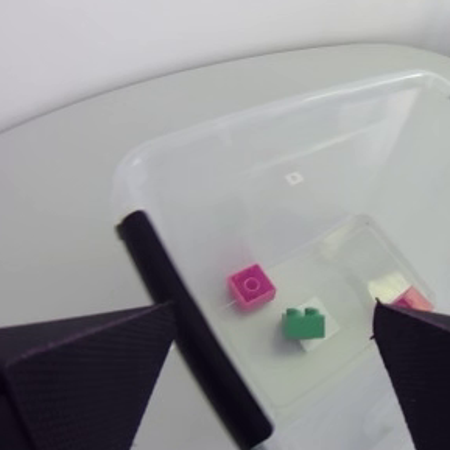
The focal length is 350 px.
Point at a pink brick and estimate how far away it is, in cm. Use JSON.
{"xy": [253, 284], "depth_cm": 30.7}
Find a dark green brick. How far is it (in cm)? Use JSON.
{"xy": [302, 324], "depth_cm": 29.1}
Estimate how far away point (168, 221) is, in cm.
21.3
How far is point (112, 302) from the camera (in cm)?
29.5
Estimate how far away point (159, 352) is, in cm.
9.4
